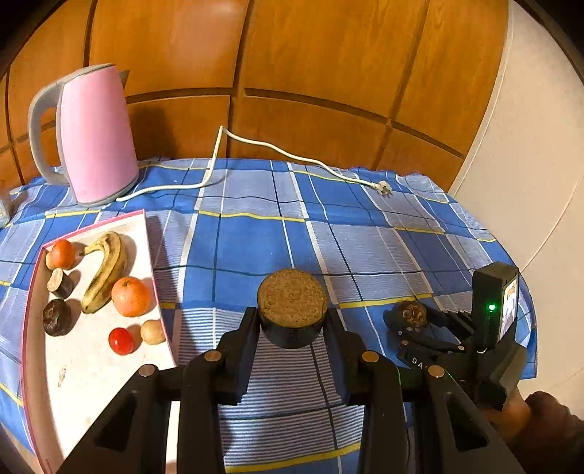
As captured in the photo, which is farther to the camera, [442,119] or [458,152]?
[458,152]

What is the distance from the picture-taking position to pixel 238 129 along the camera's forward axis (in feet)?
1.426

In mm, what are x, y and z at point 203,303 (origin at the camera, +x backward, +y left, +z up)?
(-205, 85, -48)

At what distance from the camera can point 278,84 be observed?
371 millimetres

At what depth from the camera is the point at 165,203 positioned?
11.93 inches

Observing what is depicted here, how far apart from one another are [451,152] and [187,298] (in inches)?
32.57

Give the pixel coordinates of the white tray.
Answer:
[91,372]

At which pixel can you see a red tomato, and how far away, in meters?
(121, 341), 0.140 meters

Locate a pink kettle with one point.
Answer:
(97, 135)

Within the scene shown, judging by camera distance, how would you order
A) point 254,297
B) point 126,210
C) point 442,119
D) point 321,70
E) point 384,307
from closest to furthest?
1. point 254,297
2. point 384,307
3. point 126,210
4. point 321,70
5. point 442,119

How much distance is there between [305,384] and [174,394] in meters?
0.141

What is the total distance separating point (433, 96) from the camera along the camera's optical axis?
0.403 metres

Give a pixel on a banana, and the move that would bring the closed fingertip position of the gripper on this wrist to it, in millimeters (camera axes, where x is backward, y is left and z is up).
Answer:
(106, 272), offset (-45, 192, 16)

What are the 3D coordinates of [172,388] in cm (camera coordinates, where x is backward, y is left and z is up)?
(-6.2, 4.2, -4.8)

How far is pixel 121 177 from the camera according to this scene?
0.928ft

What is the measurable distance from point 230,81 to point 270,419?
535 millimetres

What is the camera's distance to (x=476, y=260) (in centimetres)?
39.6

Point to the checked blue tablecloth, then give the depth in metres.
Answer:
(365, 233), 0.361 metres

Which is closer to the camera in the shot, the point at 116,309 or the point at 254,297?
the point at 116,309

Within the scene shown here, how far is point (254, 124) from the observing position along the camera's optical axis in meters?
0.433

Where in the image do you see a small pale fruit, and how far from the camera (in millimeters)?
[153, 332], 157 millimeters

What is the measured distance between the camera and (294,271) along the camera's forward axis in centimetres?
11.6

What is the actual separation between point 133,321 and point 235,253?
0.145 meters
